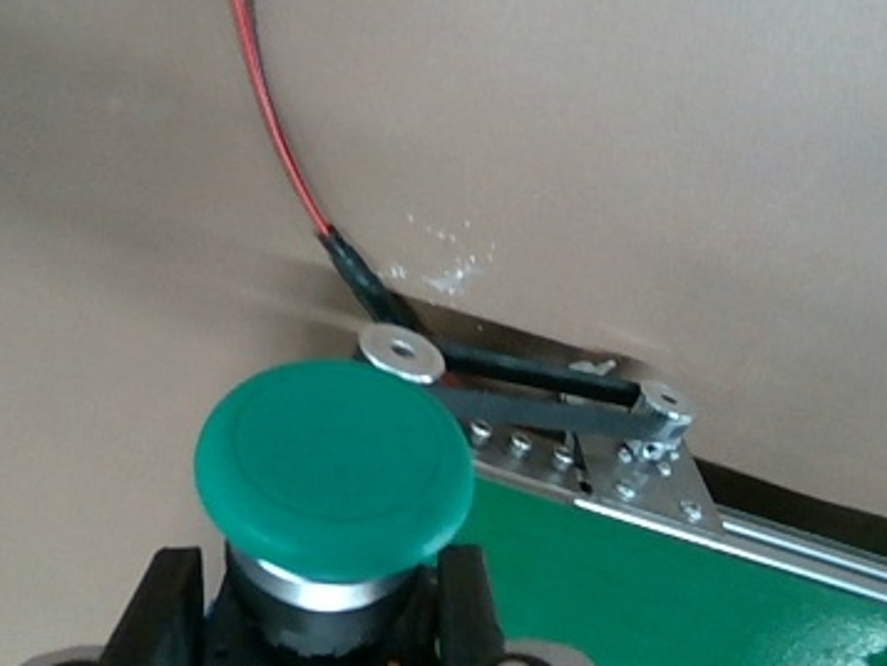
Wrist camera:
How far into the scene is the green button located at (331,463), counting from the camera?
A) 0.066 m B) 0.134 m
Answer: B) 0.134 m
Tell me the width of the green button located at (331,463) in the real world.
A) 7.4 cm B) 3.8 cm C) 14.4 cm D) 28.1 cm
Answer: B) 3.8 cm
